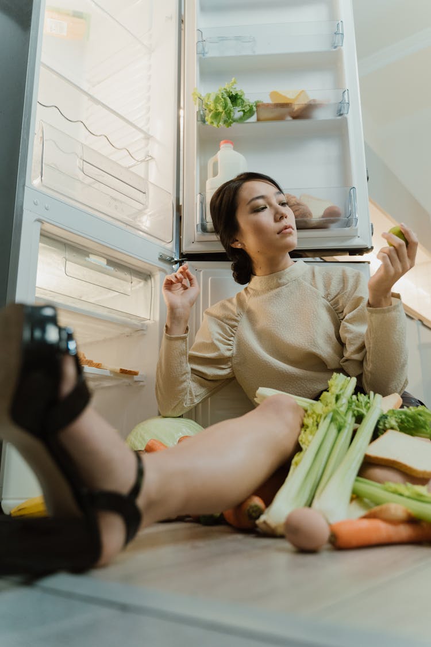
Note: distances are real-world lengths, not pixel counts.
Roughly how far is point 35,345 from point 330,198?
5.04 ft

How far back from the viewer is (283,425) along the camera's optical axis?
89 cm

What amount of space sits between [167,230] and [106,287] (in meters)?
0.32

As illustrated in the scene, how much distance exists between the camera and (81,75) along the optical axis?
2055 millimetres

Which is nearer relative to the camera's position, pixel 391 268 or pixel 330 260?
pixel 391 268

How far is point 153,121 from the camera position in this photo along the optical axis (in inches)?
81.7

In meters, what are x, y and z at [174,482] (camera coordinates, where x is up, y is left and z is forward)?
(-0.18, 0.05, 0.61)

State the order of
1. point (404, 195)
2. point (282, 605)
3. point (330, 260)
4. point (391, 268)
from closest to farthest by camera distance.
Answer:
point (282, 605), point (391, 268), point (330, 260), point (404, 195)

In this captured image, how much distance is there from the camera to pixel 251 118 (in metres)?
2.02

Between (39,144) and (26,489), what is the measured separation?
3.10 ft

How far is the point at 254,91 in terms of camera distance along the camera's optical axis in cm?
204

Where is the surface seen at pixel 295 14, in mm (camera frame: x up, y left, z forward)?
(1234, -320, 2131)

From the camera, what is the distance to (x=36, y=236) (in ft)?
4.80

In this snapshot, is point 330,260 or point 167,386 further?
point 330,260

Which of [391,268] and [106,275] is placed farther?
[106,275]

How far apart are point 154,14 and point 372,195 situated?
1614 mm

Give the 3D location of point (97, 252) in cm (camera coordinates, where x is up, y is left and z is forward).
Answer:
(23, 38, 171)

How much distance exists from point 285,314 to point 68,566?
1.07m

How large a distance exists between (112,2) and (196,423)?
5.42 ft

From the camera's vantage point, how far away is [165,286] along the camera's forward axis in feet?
5.02

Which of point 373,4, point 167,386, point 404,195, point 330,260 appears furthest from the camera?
point 404,195

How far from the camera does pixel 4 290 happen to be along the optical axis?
1715mm

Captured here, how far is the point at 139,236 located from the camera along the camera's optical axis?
1.79 metres
